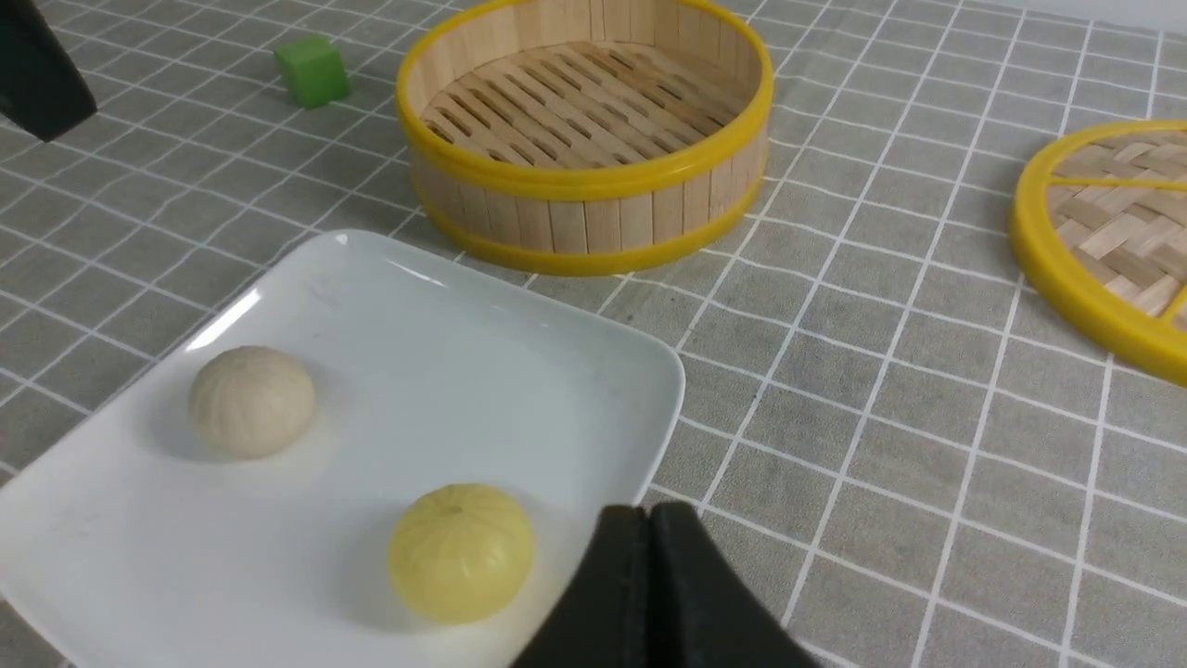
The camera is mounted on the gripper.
Can you estimate how wide the yellow bun actually is? 5.4 cm
Please report the distance between the lens and the yellow bun. 30.4 cm
